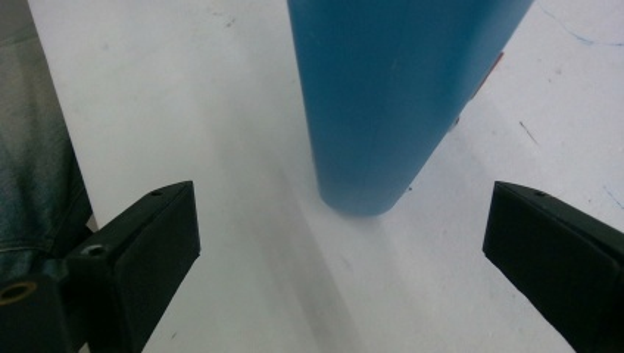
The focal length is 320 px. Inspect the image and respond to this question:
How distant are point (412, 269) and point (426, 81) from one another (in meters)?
0.12

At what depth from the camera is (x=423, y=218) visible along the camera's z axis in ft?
0.55

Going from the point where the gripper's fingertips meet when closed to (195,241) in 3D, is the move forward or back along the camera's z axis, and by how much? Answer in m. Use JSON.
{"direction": "back", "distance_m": 0.018}

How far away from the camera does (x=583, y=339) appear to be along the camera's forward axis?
67 millimetres

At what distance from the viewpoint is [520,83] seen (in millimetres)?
186

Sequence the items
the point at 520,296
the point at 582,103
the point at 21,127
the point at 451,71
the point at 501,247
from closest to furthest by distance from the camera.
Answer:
1. the point at 451,71
2. the point at 501,247
3. the point at 520,296
4. the point at 582,103
5. the point at 21,127

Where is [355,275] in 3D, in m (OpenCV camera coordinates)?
(0.022, 0.050, 0.161)

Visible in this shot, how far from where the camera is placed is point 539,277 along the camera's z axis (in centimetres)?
7.8

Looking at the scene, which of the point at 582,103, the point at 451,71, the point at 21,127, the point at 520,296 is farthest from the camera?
the point at 21,127

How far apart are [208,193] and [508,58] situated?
0.637 ft

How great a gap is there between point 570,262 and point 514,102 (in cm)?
14.2

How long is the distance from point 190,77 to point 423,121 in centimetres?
17.1

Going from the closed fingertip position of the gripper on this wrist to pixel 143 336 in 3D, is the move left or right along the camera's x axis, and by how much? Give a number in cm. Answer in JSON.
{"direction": "left", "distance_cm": 4.4}

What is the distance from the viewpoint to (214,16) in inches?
8.45

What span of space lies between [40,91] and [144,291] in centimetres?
40.7

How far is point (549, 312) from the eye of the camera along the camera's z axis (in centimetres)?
7.5

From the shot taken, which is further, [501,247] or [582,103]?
[582,103]

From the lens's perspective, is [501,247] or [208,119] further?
[208,119]

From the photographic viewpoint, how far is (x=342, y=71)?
0.210 feet

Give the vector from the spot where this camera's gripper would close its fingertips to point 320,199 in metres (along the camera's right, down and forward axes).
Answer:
(-0.004, 0.006, 0.061)

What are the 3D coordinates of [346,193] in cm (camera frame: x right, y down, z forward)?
(1.4, 0.7, 13.1)

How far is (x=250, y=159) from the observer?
0.599 feet

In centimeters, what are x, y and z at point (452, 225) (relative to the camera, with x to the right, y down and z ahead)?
(7.3, 2.6, 16.5)

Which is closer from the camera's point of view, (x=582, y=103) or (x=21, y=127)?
(x=582, y=103)

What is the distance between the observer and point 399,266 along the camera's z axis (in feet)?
0.53

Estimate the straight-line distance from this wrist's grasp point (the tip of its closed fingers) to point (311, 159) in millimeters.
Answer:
70

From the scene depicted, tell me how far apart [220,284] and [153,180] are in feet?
0.23
